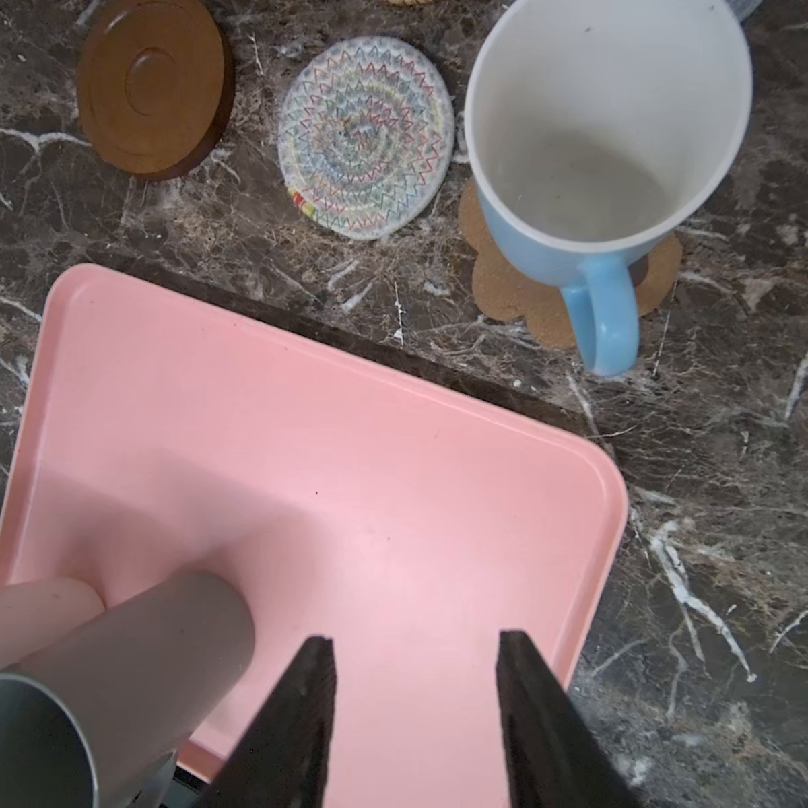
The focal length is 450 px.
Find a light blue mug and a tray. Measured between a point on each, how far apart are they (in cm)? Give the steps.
Light blue mug: at (613, 88), depth ≈ 17.8 cm
Tray: at (406, 520), depth ≈ 26.5 cm
Offset across the image ≈ 19.8 cm
Depth offset = 26.5 - 17.8 = 8.7 cm
Straight-line distance = sqrt(offset across the image^2 + depth offset^2) = sqrt(19.8^2 + 8.7^2) = 21.6 cm
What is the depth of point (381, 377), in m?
0.263
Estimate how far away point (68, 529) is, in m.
0.317
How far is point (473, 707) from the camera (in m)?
0.259
